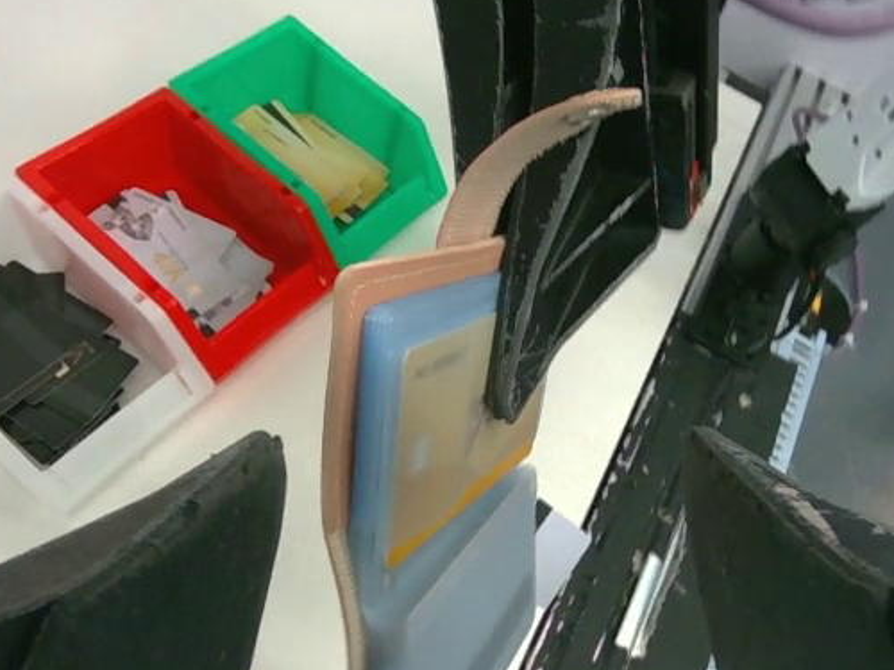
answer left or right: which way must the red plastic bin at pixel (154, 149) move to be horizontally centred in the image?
Right.
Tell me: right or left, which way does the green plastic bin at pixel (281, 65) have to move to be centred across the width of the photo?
Right.
